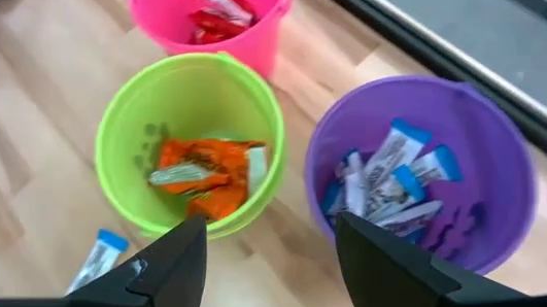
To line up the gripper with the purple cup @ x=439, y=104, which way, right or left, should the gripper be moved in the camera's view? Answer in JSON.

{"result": "right"}

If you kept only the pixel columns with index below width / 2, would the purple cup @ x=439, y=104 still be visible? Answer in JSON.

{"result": "no"}

